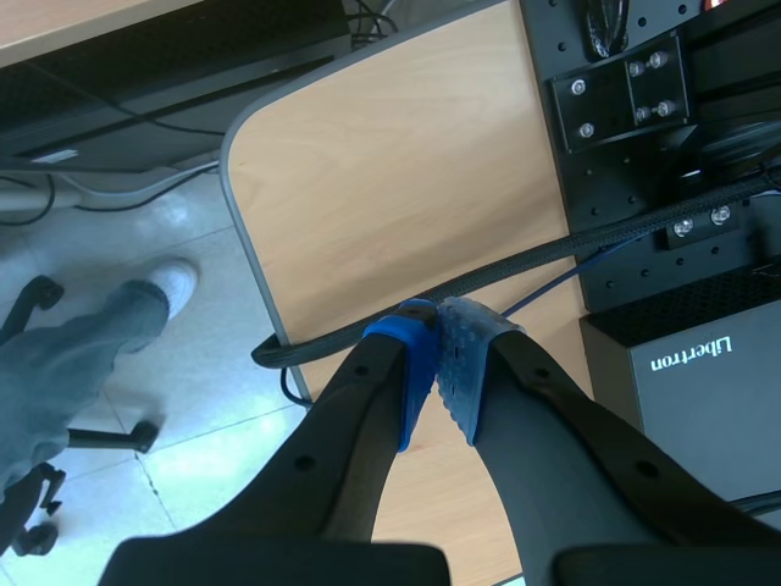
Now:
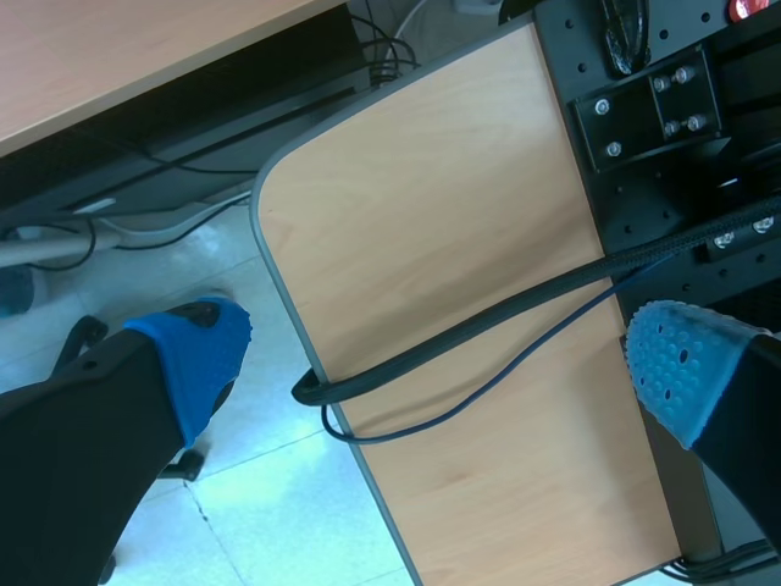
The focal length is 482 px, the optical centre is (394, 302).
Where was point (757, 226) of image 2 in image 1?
[714, 217]
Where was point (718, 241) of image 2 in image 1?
[677, 229]
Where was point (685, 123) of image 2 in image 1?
[655, 110]
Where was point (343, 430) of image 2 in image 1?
[301, 394]
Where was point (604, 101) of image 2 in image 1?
[581, 82]
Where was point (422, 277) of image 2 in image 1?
[391, 244]
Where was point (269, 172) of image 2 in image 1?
[242, 124]
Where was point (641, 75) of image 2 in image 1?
[617, 58]
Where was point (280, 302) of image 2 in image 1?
[246, 275]
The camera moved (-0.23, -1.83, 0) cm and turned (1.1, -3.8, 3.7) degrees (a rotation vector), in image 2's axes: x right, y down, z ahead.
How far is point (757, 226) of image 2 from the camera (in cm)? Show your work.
Match in image 1: (714, 217)
Lens distortion: small
Without the rotation = (714, 217) rotated by (-1.1, 3.8, -3.7) degrees = (755, 200)
Parallax in y = 200 − 226 = -26 px
Pixels from centre = 200 − 302 = -102 px
Depth = (focal length × move down − pixels from centre × move ahead) ÷ parallax = (482 × (-1.83) − (-102) × 0) ÷ (-26) = (-882.06 − 0) ÷ (-26) = -882.06 ÷ (-26) = 33.9 cm
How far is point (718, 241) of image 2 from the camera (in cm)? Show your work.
Match in image 1: (677, 229)
Lens distortion: small
Without the rotation = (677, 229) rotated by (-1.1, 3.8, -3.7) degrees = (715, 216)
Parallax in y = 216 − 241 = -25 px
Pixels from centre = 216 − 302 = -86 px
Depth = (focal length × move down − pixels from centre × move ahead) ÷ parallax = (482 × (-1.83) − (-86) × 0) ÷ (-25) = (-882.06 − 0) ÷ (-25) = -882.06 ÷ (-25) = 35.3 cm
